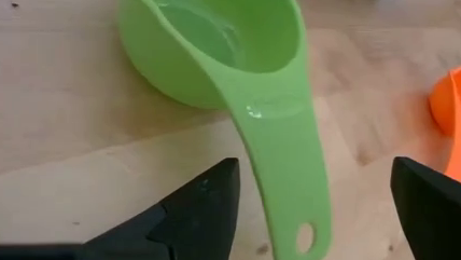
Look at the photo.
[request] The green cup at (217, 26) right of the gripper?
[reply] No
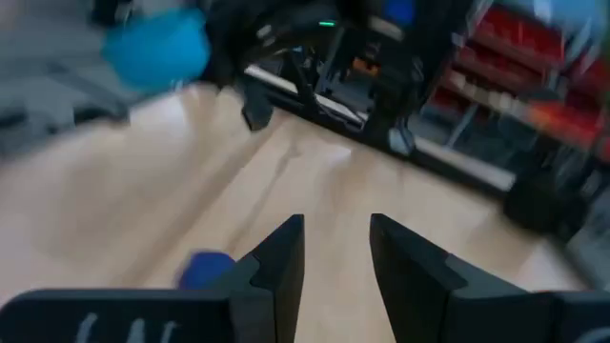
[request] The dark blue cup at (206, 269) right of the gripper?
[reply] No
